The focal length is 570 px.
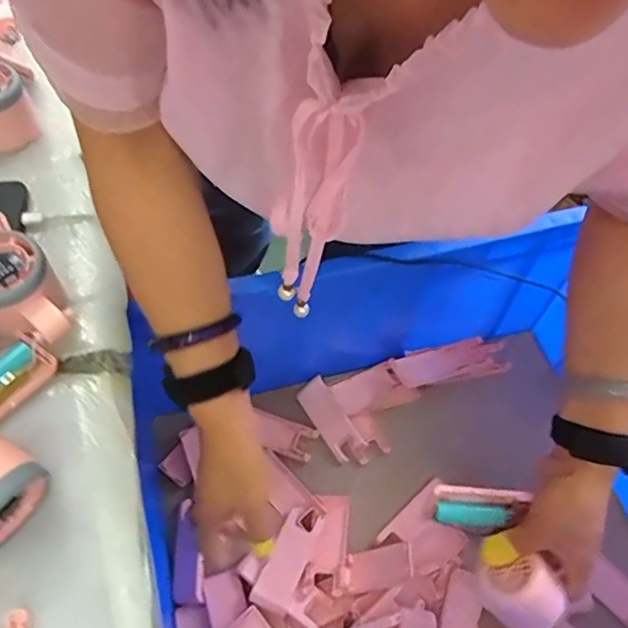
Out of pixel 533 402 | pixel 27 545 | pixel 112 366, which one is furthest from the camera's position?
pixel 533 402

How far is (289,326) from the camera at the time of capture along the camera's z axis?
617mm

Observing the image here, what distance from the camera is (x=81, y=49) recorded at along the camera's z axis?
10.72 inches

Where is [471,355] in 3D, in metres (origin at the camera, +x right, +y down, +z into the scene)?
(0.196, 0.051, 0.708)

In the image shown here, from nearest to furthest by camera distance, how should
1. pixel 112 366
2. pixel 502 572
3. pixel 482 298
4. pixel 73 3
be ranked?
pixel 73 3
pixel 112 366
pixel 502 572
pixel 482 298

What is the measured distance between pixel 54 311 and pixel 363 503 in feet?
1.716

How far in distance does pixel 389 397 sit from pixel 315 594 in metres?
0.230

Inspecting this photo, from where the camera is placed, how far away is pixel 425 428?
0.825 m

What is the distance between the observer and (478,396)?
0.822 m

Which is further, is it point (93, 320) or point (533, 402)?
point (533, 402)

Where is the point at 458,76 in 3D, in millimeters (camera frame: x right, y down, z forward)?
(65, -106, 255)

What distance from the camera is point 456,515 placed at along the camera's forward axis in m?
0.485

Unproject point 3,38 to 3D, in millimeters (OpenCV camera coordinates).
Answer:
(-295, -261, 545)

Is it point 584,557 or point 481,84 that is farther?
point 584,557

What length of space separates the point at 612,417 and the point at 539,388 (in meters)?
0.371

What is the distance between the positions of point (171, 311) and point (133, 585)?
0.561ft

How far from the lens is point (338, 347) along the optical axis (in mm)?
658

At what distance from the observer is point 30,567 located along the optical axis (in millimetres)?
347

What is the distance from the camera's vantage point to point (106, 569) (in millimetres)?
351

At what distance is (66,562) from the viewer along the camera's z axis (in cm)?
35.1

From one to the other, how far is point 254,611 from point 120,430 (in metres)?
0.268

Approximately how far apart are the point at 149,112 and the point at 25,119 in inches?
9.83

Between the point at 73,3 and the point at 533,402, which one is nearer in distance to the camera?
the point at 73,3
